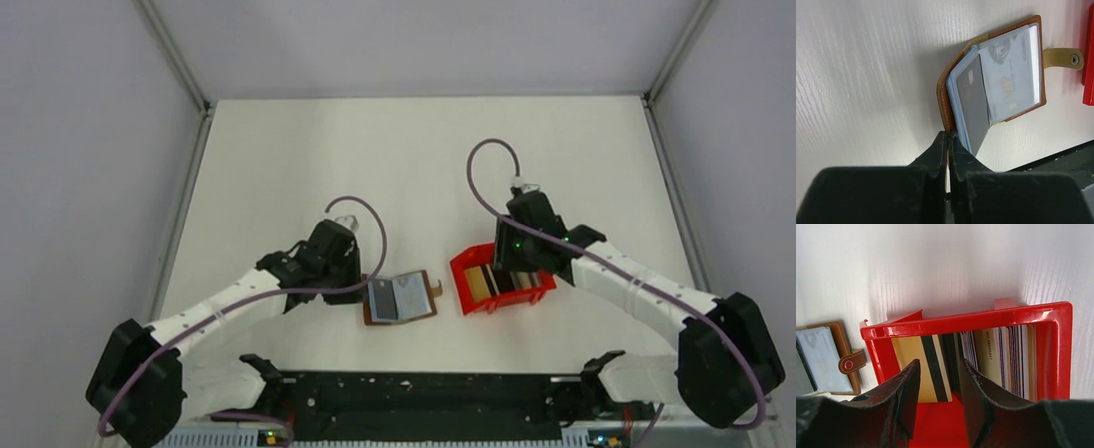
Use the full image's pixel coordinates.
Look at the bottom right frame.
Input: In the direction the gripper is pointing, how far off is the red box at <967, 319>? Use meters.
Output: 0.006 meters forward.
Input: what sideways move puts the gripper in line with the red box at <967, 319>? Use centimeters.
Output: For the red box at <967, 319>: 1.9 centimeters right.
